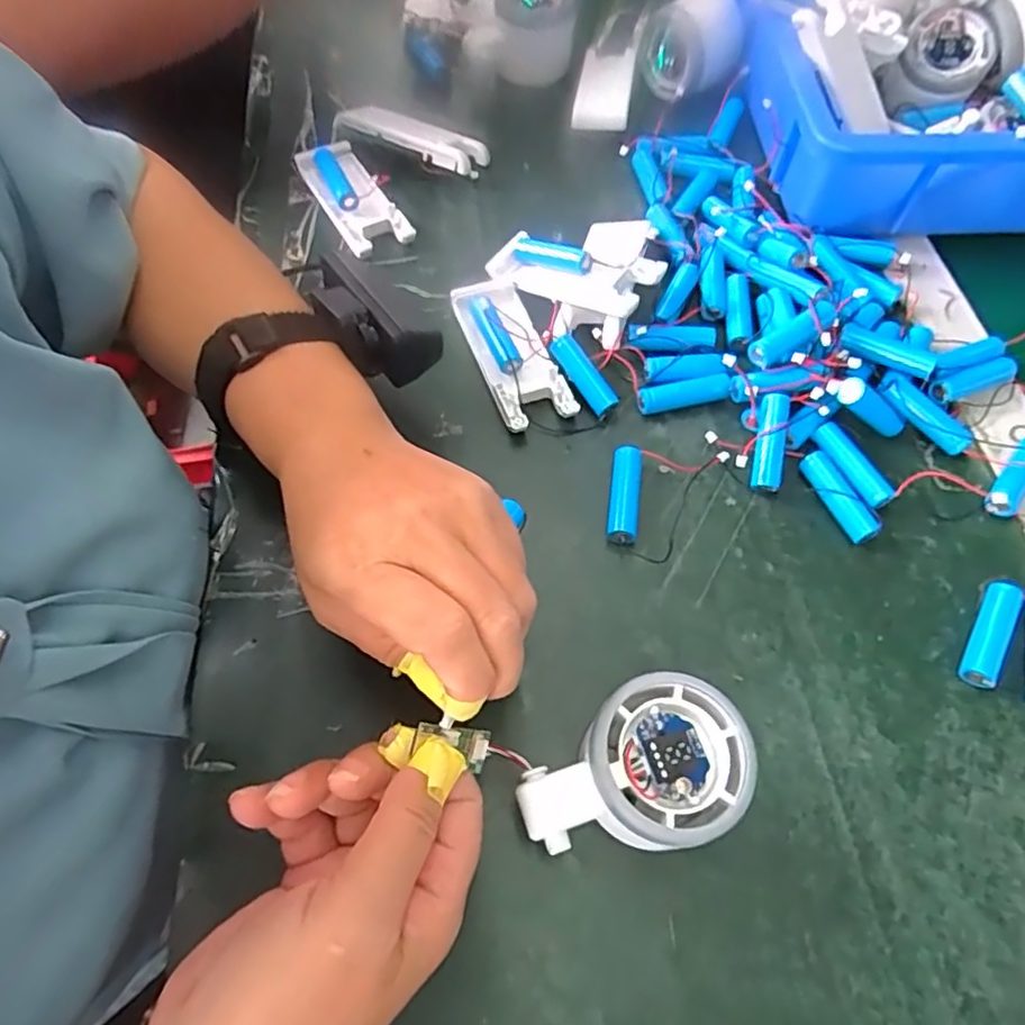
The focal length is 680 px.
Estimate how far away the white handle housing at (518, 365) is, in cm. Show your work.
Opposite edges: (458, 287), (525, 431)
True span ≈ 9.1 cm
Apparent span = √((525 − 458)² + (431 − 287)²) = 159 px
Depth = focal length × true span / apparent span = 680 × 9.1 / 159 = 38.9 cm
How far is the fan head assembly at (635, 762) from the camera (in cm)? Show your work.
Opposite edges: (521, 774), (757, 774)
True span ≈ 9.1 cm
Apparent span = 757 − 521 = 236 px
Depth = focal length × true span / apparent span = 680 × 9.1 / 236 = 26.2 cm
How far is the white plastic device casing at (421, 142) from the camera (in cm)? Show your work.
Opposite edges: (334, 117), (490, 161)
True span ≈ 11.2 cm
Apparent span = √((490 − 334)² + (161 − 117)²) = 162 px
Depth = focal length × true span / apparent span = 680 × 11.2 / 162 = 47.0 cm
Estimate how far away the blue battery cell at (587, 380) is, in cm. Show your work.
Opposite edges: (553, 336), (610, 411)
True span ≈ 5.2 cm
Apparent span = √((610 − 553)² + (411 − 336)²) = 94 px
Depth = focal length × true span / apparent span = 680 × 5.2 / 94 = 37.6 cm
